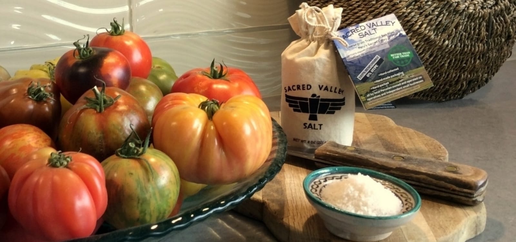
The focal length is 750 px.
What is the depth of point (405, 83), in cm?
75.0
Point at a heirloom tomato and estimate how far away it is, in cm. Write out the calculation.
Pixel: (213, 136)
Opposite edges: (153, 127), (271, 144)
Size in the image = √((271 − 153)² + (144 − 127)²) = 119 px
Actual size ≈ 9.5 cm
Depth = focal length × actual size ÷ size in the image = 750 × 9.5 ÷ 119 = 59.9 cm
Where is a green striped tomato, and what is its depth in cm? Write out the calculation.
Pixel: (140, 188)
Opposite edges: (105, 220), (171, 160)
Size in the image = √((171 − 105)² + (220 − 160)²) = 89 px
Actual size ≈ 6.6 cm
Depth = focal length × actual size ÷ size in the image = 750 × 6.6 ÷ 89 = 55.6 cm
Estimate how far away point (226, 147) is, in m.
0.602
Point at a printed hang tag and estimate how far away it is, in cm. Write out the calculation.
Pixel: (381, 61)
Opposite edges: (353, 26), (408, 94)
Size in the image = √((408 − 353)² + (94 − 26)²) = 87 px
Actual size ≈ 8.7 cm
Depth = focal length × actual size ÷ size in the image = 750 × 8.7 ÷ 87 = 75.0 cm
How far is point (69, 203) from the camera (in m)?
0.520
